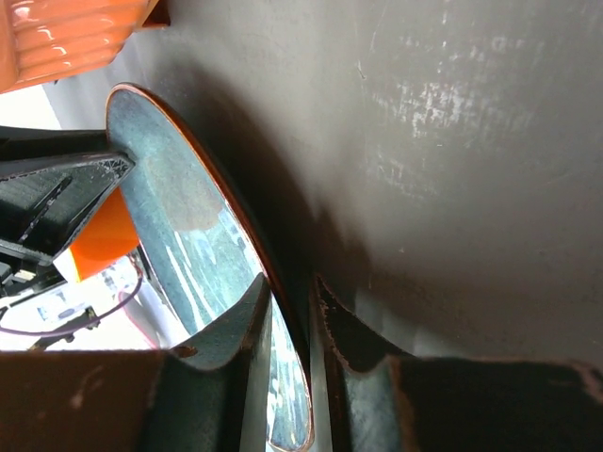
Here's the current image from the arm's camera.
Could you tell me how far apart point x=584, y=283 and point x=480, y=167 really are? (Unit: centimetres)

Roughly 3.0 centimetres

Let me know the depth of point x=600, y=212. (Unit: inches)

Roughly 2.5 inches

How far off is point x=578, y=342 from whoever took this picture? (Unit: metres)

Roughly 0.076 metres

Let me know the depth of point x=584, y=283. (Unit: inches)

Roughly 2.8 inches

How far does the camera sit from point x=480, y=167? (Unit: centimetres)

Roughly 7.7 centimetres

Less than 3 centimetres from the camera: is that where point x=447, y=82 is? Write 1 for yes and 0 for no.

0

